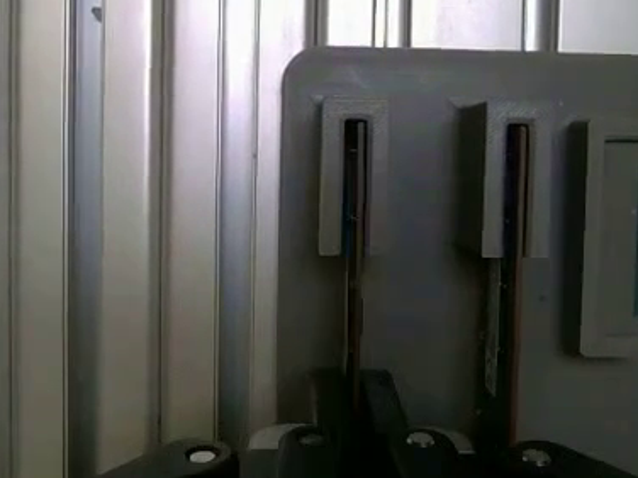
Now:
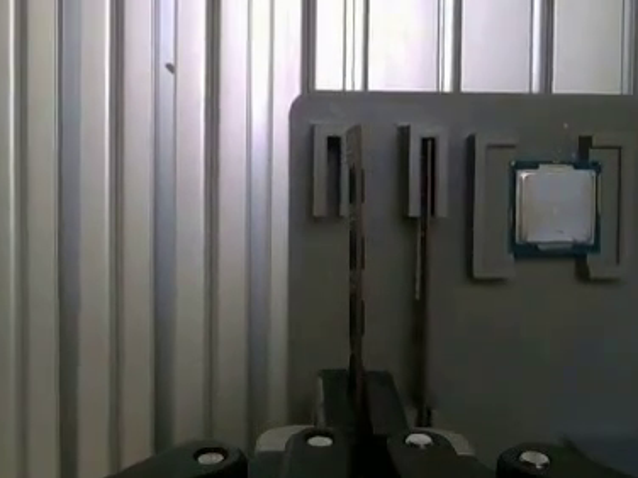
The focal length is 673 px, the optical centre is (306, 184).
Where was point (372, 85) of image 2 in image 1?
[417, 40]
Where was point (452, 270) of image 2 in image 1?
[540, 337]
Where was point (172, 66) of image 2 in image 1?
[99, 11]
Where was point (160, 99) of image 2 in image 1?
[80, 57]
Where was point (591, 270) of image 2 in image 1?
out of view
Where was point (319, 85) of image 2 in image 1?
[333, 39]
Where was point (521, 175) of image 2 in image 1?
out of view
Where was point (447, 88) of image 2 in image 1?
[535, 47]
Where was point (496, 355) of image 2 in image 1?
hidden
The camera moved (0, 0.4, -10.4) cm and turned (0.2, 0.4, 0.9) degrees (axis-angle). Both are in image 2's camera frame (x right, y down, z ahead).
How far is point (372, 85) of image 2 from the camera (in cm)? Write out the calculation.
In image 1: (417, 40)
Lens distortion: small
With the camera's turn undone = (417, 40) rotated by (-0.2, -0.4, -0.9) degrees = (410, 41)
Shift in y = 41 - 85 = -44 px
Pixels from centre = 41 - 184 = -143 px
Depth = (focal length * move down - pixels from centre * move ahead) / shift = (673 * 0.4 - (-143) * (-10.4)) / (-44) = (269.2 - 1487.2) / (-44) = -1218 / (-44) = 27.7 cm
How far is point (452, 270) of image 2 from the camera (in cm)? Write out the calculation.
In image 1: (540, 337)
Lens distortion: small
With the camera's turn undone = (540, 337) rotated by (-0.2, -0.4, -0.9) degrees = (537, 335)
Shift in x = 537 - 452 = 85 px
Pixels from centre = 537 - 306 = 231 px
Depth = (focal length * move right - pixels from centre * move ahead) / shift = (673 * 0 - 231 * (-10.4)) / 85 = (0 - (-2402.4)) / 85 = 2402.4 / 85 = 28.3 cm
